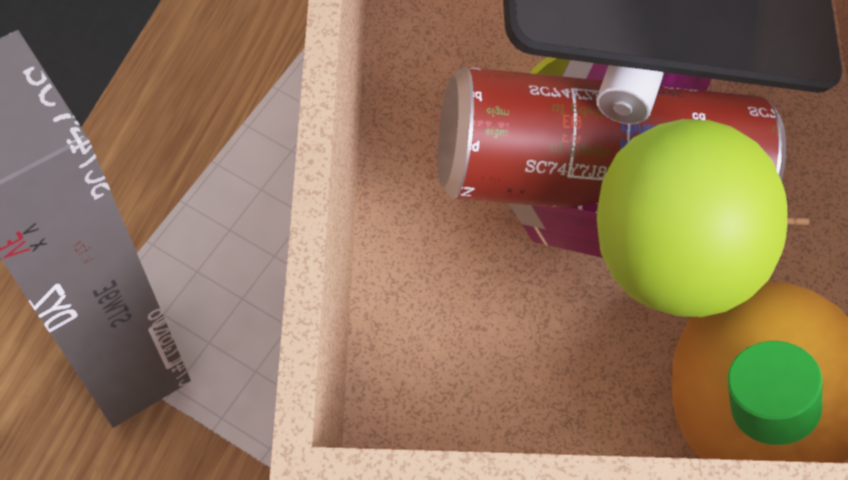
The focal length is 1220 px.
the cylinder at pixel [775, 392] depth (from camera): 0.420 m
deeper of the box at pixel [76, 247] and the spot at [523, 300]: The spot at [523, 300]
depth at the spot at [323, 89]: 0.393 m
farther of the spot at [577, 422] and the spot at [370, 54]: The spot at [370, 54]
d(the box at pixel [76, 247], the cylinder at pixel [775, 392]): 0.238 m
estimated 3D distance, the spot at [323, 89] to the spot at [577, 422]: 0.204 m
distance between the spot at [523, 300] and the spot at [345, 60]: 0.155 m
